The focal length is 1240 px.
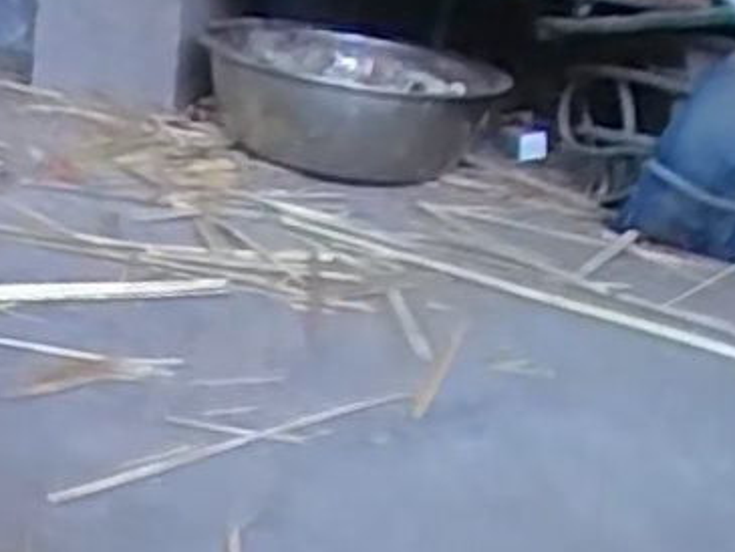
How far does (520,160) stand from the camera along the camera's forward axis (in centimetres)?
158.4

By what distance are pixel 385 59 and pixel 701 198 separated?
1.532 ft

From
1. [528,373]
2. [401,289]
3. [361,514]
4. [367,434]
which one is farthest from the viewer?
[401,289]

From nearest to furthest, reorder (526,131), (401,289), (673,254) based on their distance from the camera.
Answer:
(401,289) < (673,254) < (526,131)

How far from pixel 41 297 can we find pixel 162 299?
0.331 ft

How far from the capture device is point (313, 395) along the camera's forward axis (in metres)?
0.943

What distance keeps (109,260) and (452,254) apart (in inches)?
12.71

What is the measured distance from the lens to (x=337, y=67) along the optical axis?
1.584m

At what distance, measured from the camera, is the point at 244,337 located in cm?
99.2

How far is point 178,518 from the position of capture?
0.775 m

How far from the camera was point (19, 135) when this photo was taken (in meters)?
1.388

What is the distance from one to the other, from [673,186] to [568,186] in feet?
0.581

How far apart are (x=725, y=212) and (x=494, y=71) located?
0.337 meters

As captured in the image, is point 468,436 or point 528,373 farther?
point 528,373

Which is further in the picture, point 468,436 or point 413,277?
point 413,277

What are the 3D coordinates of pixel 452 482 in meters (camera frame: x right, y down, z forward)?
(0.058, 0.142, 0.852)

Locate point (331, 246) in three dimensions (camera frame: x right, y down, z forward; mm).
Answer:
(-35, -28, 1176)

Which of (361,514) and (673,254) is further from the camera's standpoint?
(673,254)

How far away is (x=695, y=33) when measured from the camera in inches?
49.29

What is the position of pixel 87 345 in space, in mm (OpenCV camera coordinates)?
(-222, 55, 975)

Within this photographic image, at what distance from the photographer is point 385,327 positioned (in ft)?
3.532

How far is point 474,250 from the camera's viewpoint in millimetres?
1202

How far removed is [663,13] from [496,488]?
1.971 ft
